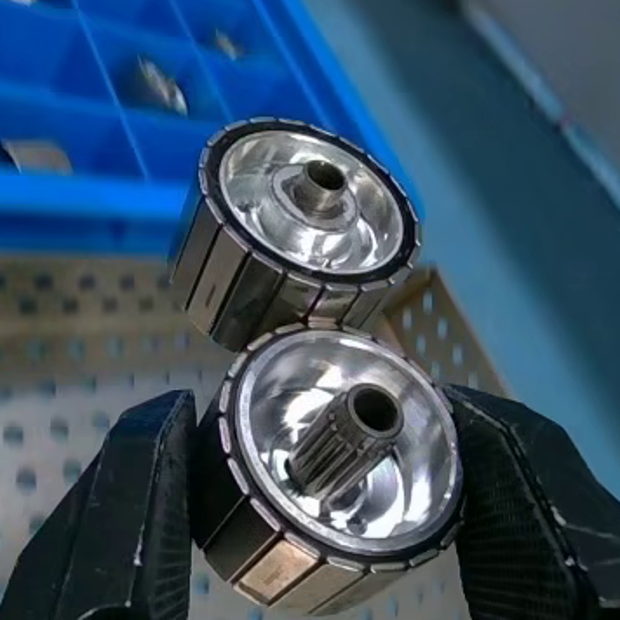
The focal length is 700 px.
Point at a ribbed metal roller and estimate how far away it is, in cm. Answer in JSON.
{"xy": [298, 225], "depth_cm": 10.0}
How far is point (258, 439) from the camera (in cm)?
8.5
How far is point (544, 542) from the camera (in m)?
0.065
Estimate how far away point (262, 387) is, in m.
0.088
